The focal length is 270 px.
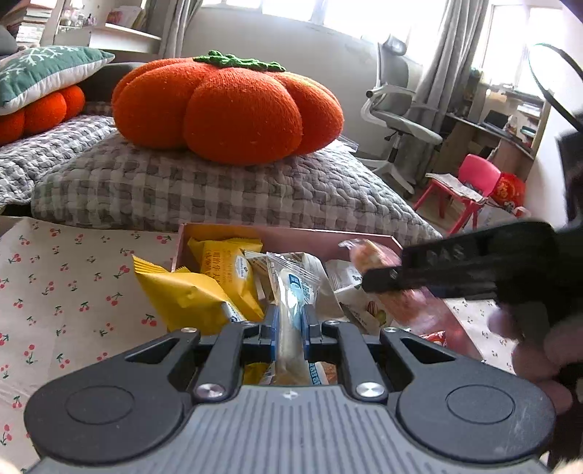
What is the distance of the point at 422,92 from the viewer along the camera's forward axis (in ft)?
5.547

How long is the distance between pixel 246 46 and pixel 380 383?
2177 mm

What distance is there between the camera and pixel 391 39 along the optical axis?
143.0cm

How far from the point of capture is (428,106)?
1.705 m

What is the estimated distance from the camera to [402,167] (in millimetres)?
1935

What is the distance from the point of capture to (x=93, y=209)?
25.9 cm

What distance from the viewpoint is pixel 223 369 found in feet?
0.224

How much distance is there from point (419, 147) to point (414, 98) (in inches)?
15.85

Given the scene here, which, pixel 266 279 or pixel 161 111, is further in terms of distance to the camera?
pixel 161 111

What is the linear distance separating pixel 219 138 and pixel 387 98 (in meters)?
1.707

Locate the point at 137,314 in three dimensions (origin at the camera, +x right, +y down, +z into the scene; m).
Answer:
(-0.131, 0.058, 0.203)

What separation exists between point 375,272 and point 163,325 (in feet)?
0.566

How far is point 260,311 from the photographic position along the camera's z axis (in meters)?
0.198

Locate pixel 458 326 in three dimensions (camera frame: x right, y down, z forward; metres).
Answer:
(0.164, 0.076, 0.218)

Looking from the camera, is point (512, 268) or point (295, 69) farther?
point (295, 69)

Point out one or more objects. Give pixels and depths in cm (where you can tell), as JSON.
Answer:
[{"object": "yellow packet", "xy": [182, 295], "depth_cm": 13.7}, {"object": "blue label", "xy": [292, 310], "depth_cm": 14.4}, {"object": "pink snack", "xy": [368, 255]}, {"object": "office chair", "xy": [397, 109], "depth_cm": 170.5}, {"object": "pink box", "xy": [292, 239], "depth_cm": 29.2}, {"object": "grey checked cushion", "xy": [219, 190], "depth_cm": 31.1}]

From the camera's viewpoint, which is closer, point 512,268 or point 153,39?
point 512,268

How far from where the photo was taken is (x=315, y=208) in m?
0.345
